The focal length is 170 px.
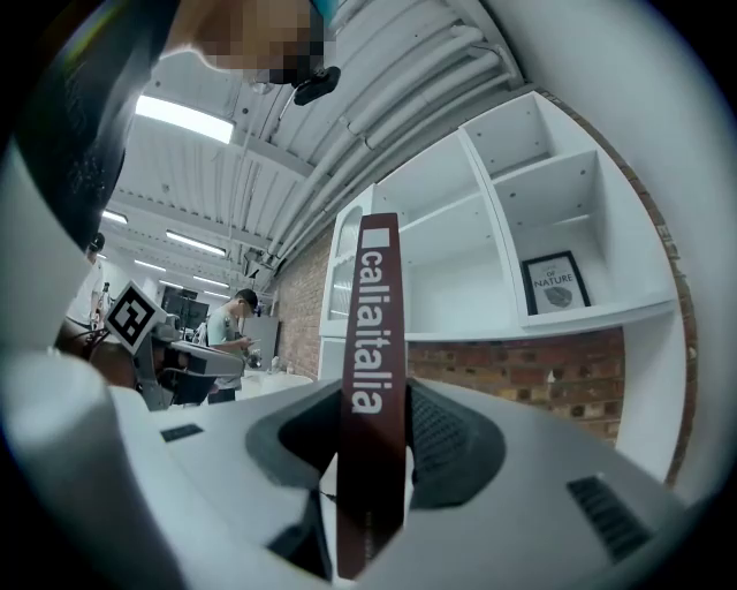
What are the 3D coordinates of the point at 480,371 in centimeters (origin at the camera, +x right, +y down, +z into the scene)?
(37.0, 26.8, 50.5)

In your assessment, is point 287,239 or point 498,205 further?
point 287,239

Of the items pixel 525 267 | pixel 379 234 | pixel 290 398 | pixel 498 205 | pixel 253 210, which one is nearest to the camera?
pixel 290 398

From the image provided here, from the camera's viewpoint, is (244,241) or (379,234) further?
(244,241)

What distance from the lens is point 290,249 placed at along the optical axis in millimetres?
2452

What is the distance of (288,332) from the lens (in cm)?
211.6

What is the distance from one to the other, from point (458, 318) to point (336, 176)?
1.442 metres

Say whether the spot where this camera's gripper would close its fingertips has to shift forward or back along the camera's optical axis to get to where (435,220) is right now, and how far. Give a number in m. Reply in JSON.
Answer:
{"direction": "forward", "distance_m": 0.343}

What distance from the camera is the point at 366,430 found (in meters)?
0.078

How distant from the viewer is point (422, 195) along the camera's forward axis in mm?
717

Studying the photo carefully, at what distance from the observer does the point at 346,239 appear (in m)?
0.779

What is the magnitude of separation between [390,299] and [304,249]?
2704 mm

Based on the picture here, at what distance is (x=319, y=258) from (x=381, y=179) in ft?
3.460

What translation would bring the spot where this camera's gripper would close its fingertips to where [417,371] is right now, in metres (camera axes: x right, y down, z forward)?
(0.199, 0.279, 0.578)

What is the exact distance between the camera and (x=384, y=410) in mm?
80

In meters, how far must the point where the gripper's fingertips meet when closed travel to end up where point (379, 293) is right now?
0.054

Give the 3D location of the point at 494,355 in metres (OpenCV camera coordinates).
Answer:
(0.406, 0.207, 0.487)

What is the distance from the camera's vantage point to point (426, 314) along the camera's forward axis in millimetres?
652

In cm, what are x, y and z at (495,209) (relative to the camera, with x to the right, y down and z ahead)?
(25.8, -17.5, 29.6)

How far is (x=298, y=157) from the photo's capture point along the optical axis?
4.849 ft

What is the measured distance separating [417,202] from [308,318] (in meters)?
1.456

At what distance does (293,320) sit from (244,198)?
6.110 feet

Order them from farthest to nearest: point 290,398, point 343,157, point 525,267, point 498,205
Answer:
1. point 343,157
2. point 525,267
3. point 498,205
4. point 290,398

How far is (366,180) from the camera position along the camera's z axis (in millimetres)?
1411

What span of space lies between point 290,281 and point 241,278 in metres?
2.551

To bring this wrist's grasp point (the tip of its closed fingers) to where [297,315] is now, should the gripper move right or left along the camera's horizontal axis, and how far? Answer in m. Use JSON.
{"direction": "left", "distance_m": 0.882}

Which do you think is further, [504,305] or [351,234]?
[351,234]
